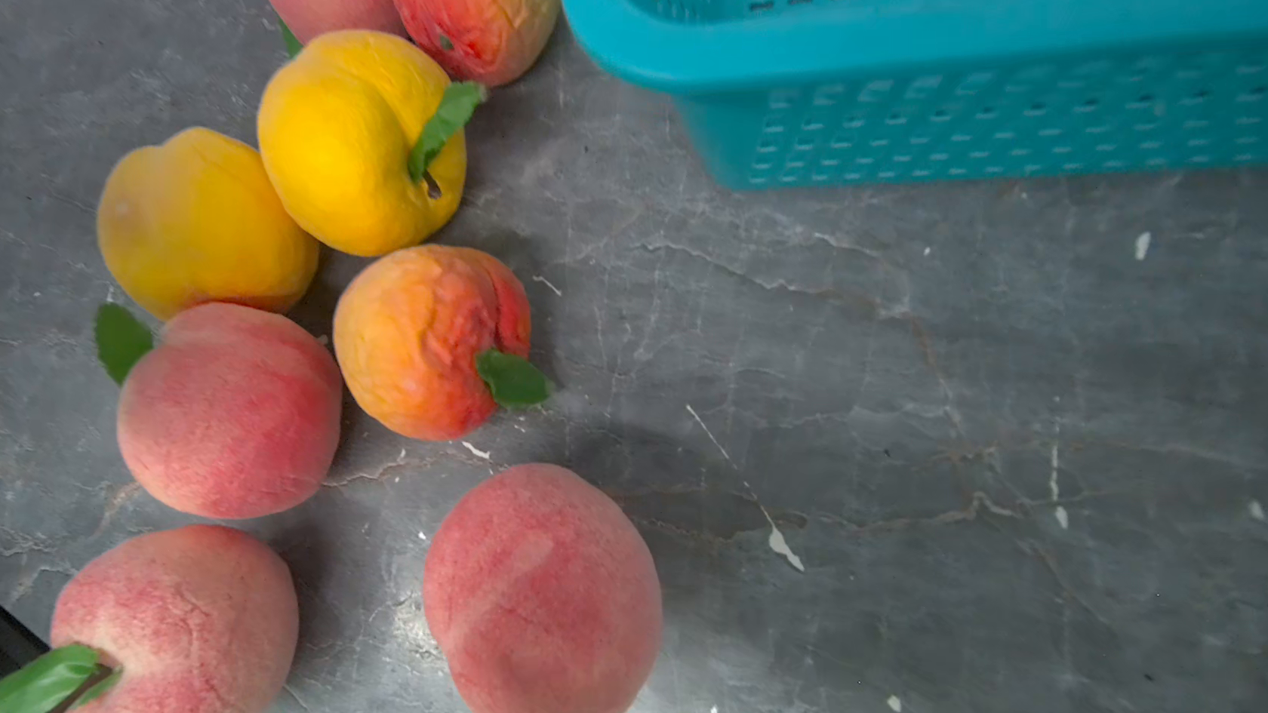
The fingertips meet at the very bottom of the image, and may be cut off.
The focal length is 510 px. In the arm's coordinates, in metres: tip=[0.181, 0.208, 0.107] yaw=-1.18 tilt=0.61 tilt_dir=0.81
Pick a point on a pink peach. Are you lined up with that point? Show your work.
Pink peach: pixel (546, 607)
Going straight down, the gripper lands at: (599, 632)
Offset right in the image ≈ -0.014 m
Offset up in the image ≈ 0.006 m
Image right, in the arm's axes = (cos(yaw), sin(yaw)) = (cos(-1.18), sin(-1.18)) = (0.381, -0.925)
Image up, in the arm's axes = (-sin(yaw), cos(yaw)) = (0.925, 0.381)
Move = offset right × image right + offset up × image up = -0.014 × (0.381, -0.925) + 0.006 × (0.925, 0.381) = (0.000, 0.015) m
New position = tip + move = (0.181, 0.208) + (0.000, 0.015) = (0.181, 0.223) m
Length of the move = √(0.000² + 0.015²) = 0.015 m
Lined up (within 0.02 m)? 0.015 < 0.02, so yes
